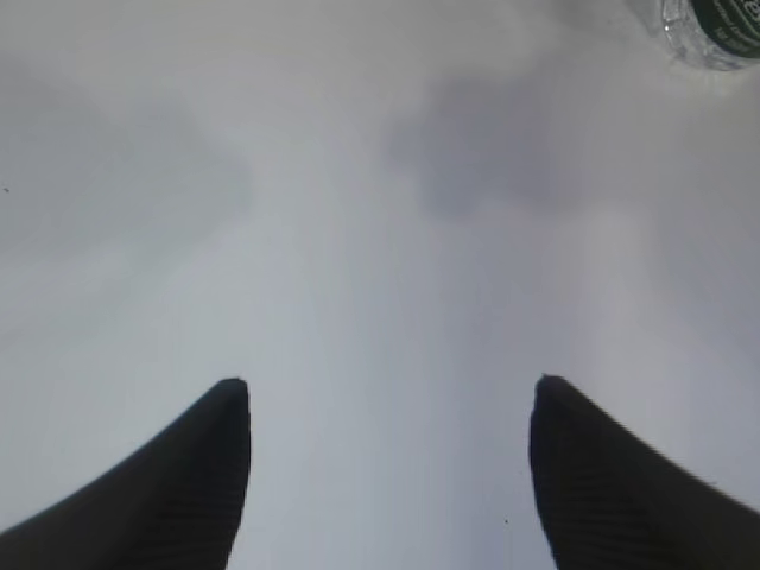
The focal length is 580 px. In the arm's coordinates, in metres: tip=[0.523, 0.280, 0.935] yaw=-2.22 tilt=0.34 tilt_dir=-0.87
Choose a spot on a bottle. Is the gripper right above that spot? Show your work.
Bottle: pixel (714, 35)
Where the gripper would land: (360, 319)
Gap right in the image ≈ 0.149 m
Gap up in the image ≈ 0.127 m
Image right, in the arm's axes = (cos(yaw), sin(yaw)) = (cos(-2.22), sin(-2.22)) = (-0.605, -0.797)
Image up, in the arm's axes = (-sin(yaw), cos(yaw)) = (0.797, -0.605)
Move = gap right × image right + gap up × image up = 0.149 × (-0.605, -0.797) + 0.127 × (0.797, -0.605) = (0.011, -0.196) m
New position = tip + move = (0.523, 0.280) + (0.011, -0.196) = (0.534, 0.084) m
Distance to move = √(0.011² + (-0.196)²) = 0.196 m
Lined up (within 0.02 m)? 0.196 ≥ 0.02, so no
